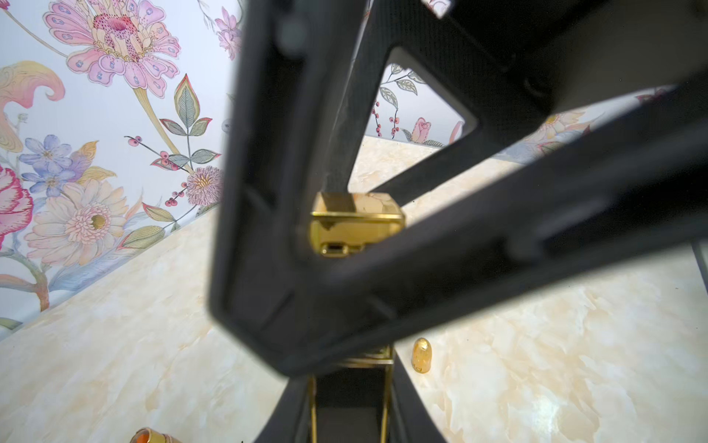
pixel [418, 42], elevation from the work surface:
270 mm.
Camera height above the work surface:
279 mm.
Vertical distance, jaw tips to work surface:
181 mm.
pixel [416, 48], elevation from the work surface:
269 mm.
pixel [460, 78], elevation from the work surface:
261 mm.
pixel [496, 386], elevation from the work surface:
0 mm.
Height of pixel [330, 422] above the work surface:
188 mm.
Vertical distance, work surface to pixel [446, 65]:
264 mm.
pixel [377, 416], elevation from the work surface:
188 mm.
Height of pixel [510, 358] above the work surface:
0 mm.
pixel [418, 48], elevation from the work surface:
268 mm.
